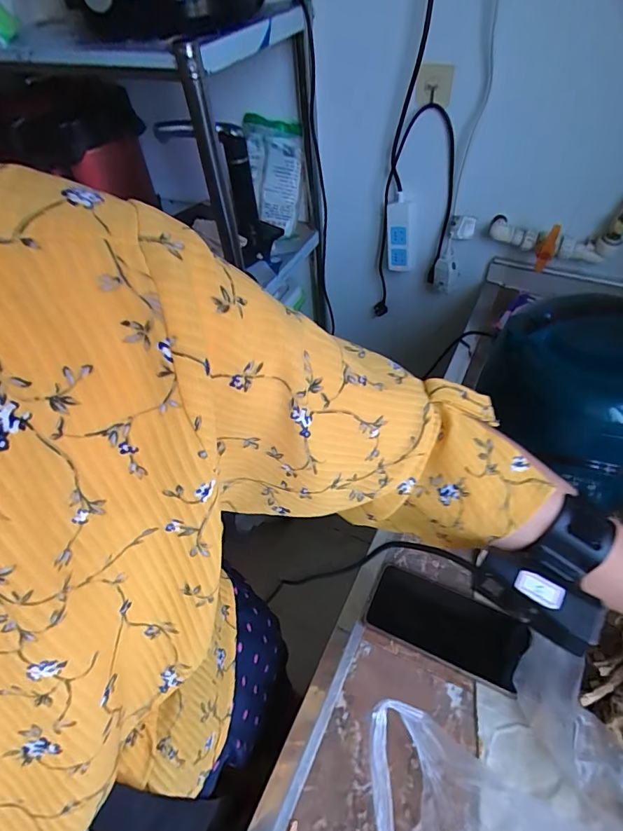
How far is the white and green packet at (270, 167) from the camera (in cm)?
92.7
